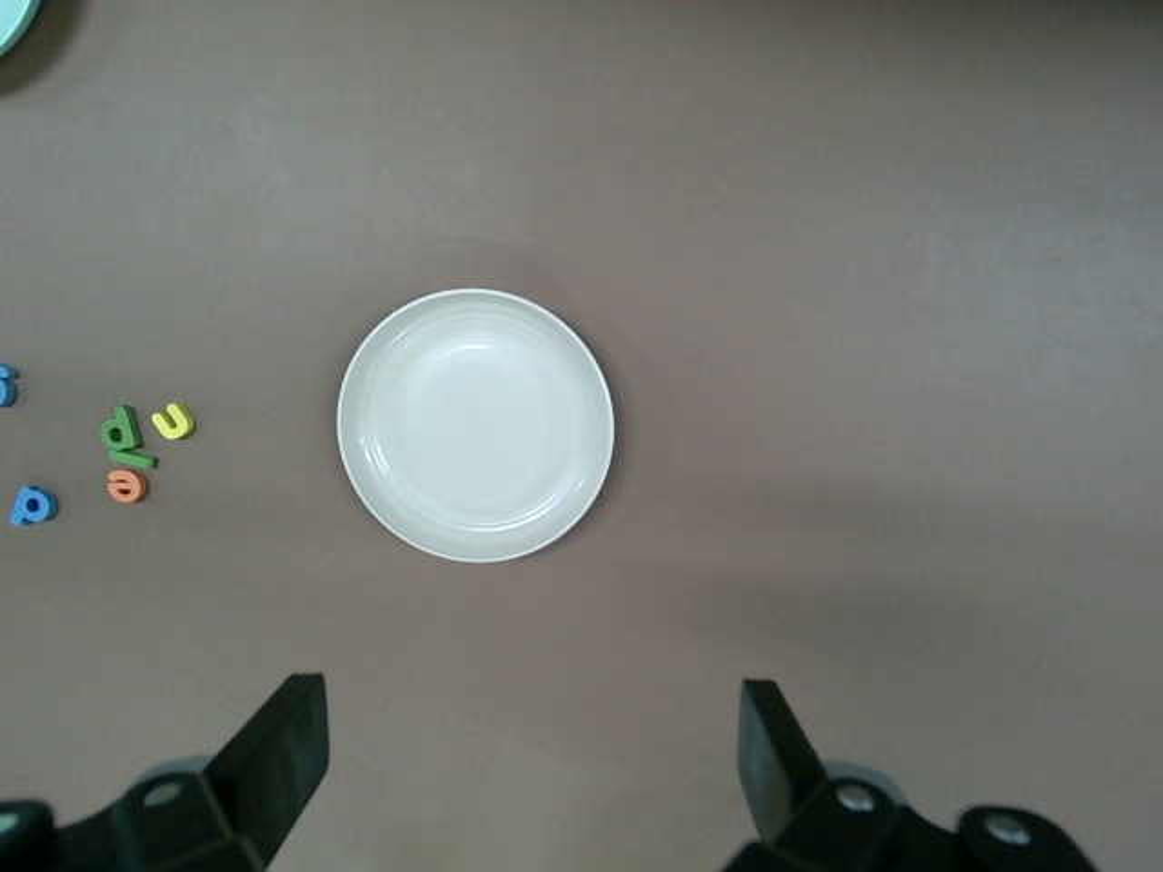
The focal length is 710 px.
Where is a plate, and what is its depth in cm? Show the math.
Position in the image: (475, 418)
Endpoints: (338, 426), (613, 426)
Size in the image = 613 - 338 = 275 px
Real size ~ 19.9 cm
Distance = focal length * real size / size in the image = 710 * 19.9 / 275 = 51.4 cm
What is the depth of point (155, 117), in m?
0.49
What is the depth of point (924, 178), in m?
0.49
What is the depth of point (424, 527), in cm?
53.1
